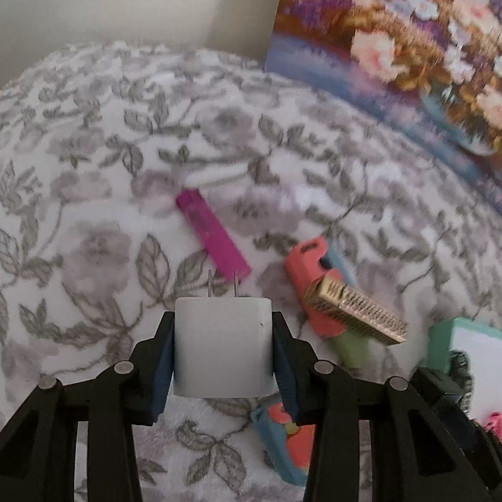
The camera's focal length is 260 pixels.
The magenta lighter at pixel <213, 235> stays where it is. Does the tan comb-like strip at pixel <328, 294> need to be moved left or right to reach it?
Options: left | right
=> left
When the tan comb-like strip at pixel <328, 294> is moved to the white charger at pixel <222, 336>, does it go right or left in the photo?
Options: left | right
=> left
To get to the magenta lighter at pixel <213, 235>, which way along the depth axis does the white charger at pixel <222, 336> move, closer to the camera or farther from it?
Options: farther | closer
=> farther
if the fingers only open to 0.8 centimeters, is the magenta lighter at pixel <213, 235> narrow enough for them?
Options: Yes | No
=> No
To drag the white charger at pixel <222, 336> across to the magenta lighter at pixel <213, 235>, does it go up or down in the image?
Options: down | up
=> up
